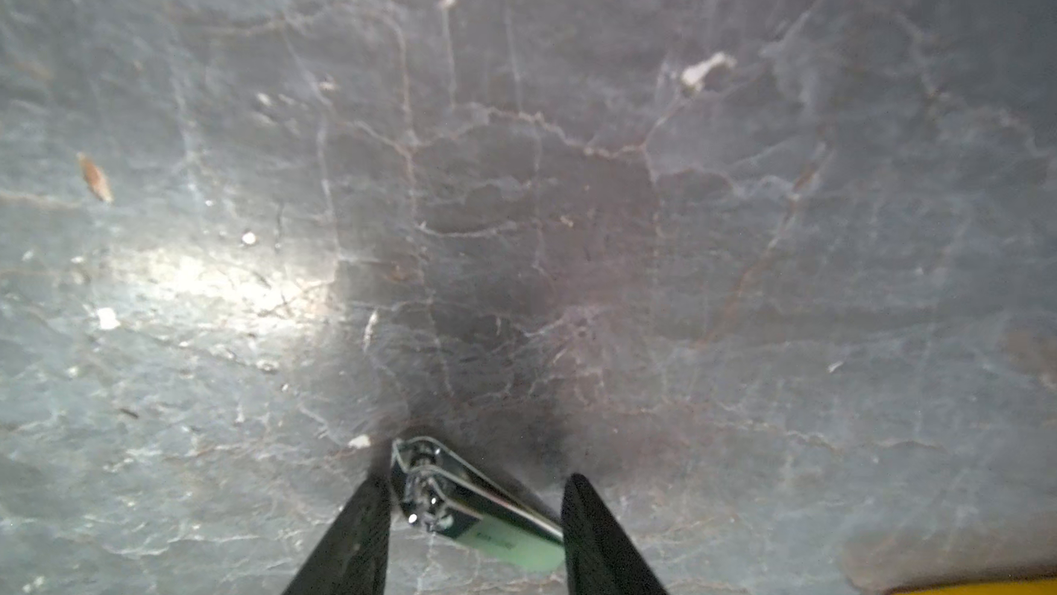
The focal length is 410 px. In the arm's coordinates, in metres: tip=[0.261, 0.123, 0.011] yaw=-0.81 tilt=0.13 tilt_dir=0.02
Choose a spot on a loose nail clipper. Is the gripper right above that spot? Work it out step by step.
Loose nail clipper: at (473, 521)
Where the gripper would land: (480, 512)
Error right in the image: about -0.001 m
Error up in the image: about 0.000 m
Image right, in the arm's axes = (cos(yaw), sin(yaw)) = (cos(-0.81), sin(-0.81)) = (0.689, -0.724)
Image up, in the arm's axes = (-sin(yaw), cos(yaw)) = (0.724, 0.689)
Move = error right * image right + error up * image up = -0.001 * (0.689, -0.724) + 0.000 * (0.724, 0.689) = (-0.001, 0.001) m
Goal = tip + move = (0.261, 0.123) + (-0.001, 0.001) = (0.260, 0.124) m
Distance to move = sqrt((-0.001)^2 + 0.001^2) = 0.001 m
Lined up (within 0.02 m)? 0.001 < 0.02, so yes
